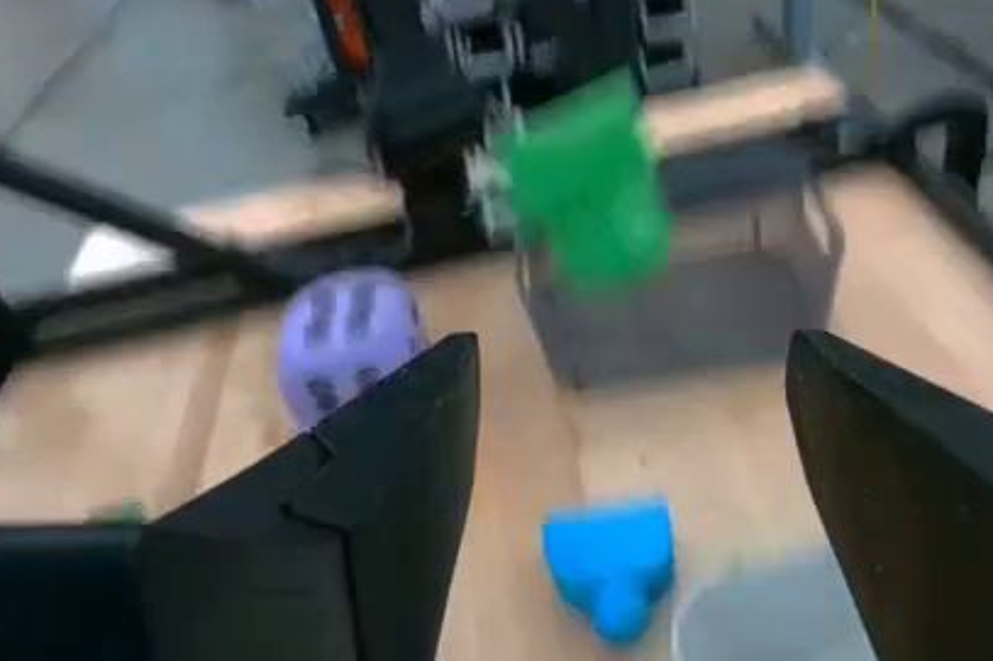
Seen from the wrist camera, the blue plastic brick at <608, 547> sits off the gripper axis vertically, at 22.1 centimeters down.
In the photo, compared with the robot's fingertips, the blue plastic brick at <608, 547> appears lower.
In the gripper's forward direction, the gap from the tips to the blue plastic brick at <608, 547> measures 20.3 centimeters.
